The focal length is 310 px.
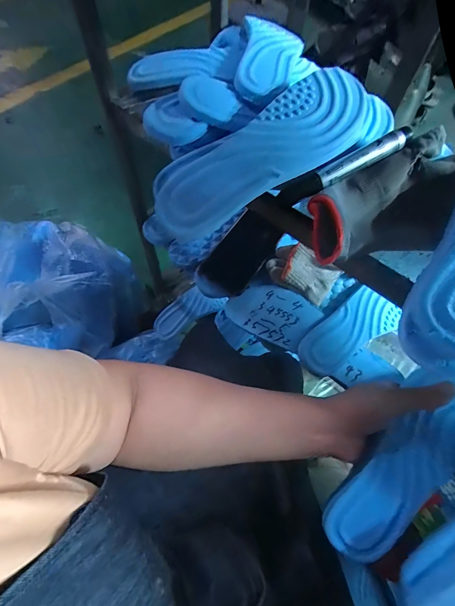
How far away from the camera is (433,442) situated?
296 millimetres

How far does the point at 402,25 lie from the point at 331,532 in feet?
2.57

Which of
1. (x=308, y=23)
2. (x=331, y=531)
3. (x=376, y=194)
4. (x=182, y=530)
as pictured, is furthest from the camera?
(x=308, y=23)

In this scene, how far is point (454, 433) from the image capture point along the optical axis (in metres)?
0.30

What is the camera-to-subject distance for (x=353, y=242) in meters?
0.25

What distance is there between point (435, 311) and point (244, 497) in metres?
0.32

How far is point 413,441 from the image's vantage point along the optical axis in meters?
0.30

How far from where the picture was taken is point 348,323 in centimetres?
41.9

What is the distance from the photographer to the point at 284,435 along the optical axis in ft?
0.97

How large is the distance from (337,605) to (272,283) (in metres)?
0.40

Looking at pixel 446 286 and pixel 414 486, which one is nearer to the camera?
pixel 446 286

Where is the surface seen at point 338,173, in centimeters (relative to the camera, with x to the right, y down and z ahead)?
(9.8, -11.4, 27.2)

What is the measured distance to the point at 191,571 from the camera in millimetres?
334

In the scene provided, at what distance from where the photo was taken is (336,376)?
0.40m

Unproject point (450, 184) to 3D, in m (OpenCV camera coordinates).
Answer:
(0.198, -0.105, 0.272)

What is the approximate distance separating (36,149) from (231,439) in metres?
0.64

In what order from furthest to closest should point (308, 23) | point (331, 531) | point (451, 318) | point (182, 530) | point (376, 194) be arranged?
point (308, 23) > point (182, 530) > point (331, 531) > point (376, 194) > point (451, 318)

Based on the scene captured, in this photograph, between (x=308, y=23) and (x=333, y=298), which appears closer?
(x=333, y=298)

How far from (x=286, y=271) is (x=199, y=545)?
1.162 feet

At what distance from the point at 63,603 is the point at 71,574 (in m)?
0.01

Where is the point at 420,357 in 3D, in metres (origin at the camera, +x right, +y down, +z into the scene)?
(0.134, 0.038, 0.214)

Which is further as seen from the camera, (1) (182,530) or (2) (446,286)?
(1) (182,530)

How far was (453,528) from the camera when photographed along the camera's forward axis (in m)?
0.24
